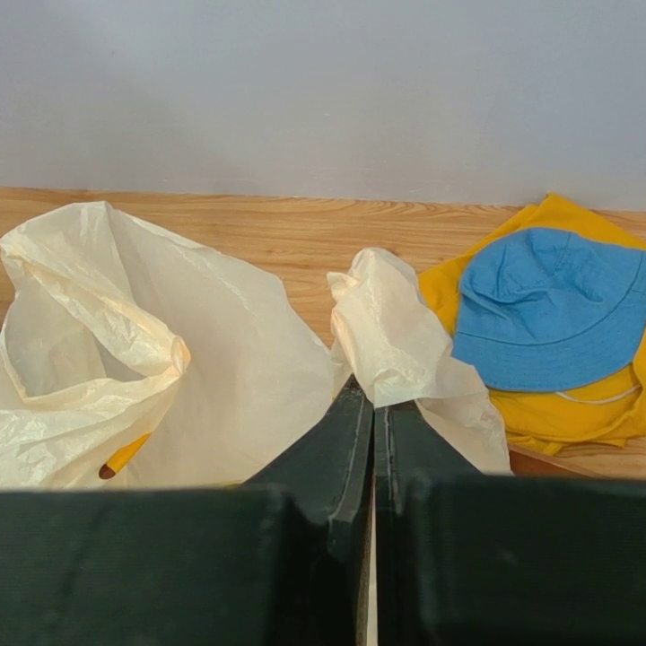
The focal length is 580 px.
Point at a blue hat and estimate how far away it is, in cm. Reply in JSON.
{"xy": [557, 290], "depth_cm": 59.3}
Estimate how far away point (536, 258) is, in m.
0.626
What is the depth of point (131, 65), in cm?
62.9
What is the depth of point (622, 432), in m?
0.521
